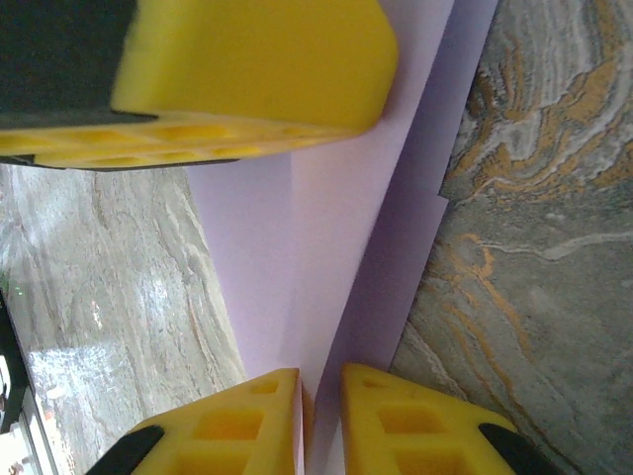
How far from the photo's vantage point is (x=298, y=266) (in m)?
0.102

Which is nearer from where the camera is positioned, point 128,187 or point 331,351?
point 331,351

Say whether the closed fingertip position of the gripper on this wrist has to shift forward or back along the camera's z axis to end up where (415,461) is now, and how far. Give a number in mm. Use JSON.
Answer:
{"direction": "back", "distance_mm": 35}

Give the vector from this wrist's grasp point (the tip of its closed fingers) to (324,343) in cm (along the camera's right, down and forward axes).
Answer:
(0.1, -1.0, 0.1)

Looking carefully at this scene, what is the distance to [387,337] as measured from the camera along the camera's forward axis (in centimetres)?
8.7

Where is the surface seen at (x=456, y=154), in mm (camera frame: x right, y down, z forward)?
(28, -17, 79)

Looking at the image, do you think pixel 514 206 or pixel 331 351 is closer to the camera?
pixel 514 206

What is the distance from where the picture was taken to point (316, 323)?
97 mm

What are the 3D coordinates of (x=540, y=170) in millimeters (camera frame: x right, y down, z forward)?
(40, -12, 69)

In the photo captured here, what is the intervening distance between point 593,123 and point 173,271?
13.7 cm

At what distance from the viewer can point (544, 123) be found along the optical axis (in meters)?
0.068

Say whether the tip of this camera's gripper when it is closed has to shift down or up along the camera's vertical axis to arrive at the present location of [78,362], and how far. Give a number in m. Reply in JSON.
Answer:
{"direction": "down", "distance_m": 0.035}

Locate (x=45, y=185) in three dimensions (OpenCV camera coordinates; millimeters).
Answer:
(-177, -34, 249)

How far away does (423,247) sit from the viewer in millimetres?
81

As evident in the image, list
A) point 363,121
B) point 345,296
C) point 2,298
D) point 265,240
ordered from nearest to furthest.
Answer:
point 363,121 < point 345,296 < point 265,240 < point 2,298

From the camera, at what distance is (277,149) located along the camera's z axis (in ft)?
0.262

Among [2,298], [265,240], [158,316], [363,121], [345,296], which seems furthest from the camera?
[2,298]

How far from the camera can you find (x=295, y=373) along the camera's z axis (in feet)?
0.283

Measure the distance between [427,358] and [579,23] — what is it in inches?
2.69

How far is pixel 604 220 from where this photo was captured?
0.207ft

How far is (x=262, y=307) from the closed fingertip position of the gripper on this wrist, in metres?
0.031

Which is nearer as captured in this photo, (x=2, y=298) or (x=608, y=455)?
(x=608, y=455)

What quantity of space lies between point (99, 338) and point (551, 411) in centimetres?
20.2

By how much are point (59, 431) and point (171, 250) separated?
7.15 inches

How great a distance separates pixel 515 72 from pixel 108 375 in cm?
21.0

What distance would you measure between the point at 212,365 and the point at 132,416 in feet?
0.240

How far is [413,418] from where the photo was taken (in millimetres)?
71
